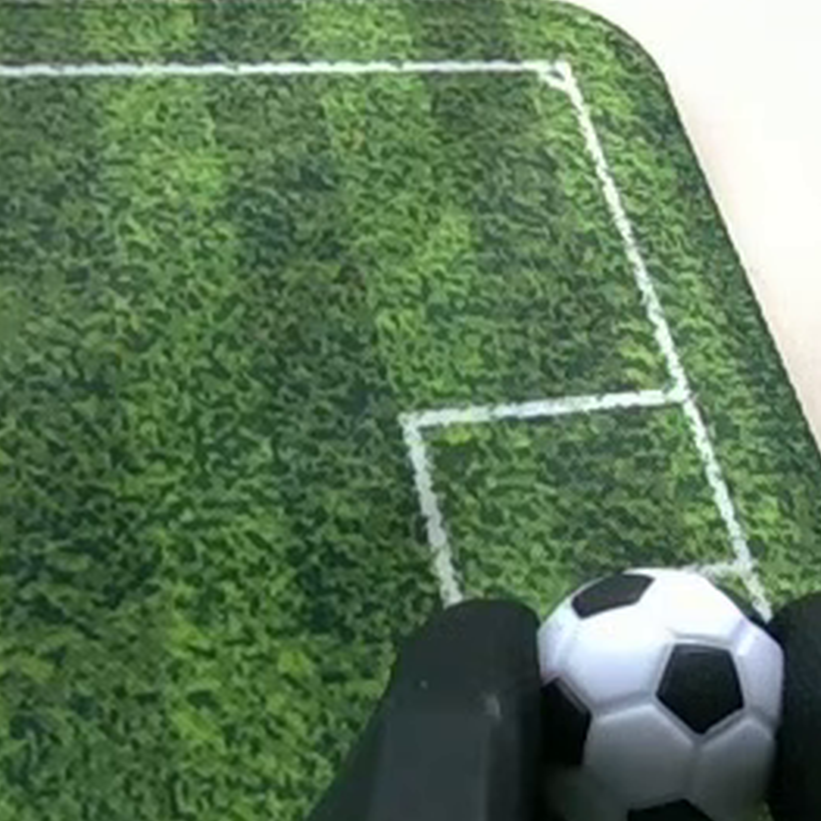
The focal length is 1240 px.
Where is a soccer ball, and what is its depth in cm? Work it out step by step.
Position in the image: (657, 710)
Endpoints: (554, 711), (781, 711)
Size in pixels = 781 - 554 = 227 px
Physical size ~ 1.6 cm
Depth = focal length * physical size / size in pixels = 1240 * 1.6 / 227 = 8.7 cm
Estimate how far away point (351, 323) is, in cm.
12.1
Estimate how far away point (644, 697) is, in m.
0.084
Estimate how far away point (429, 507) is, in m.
0.113
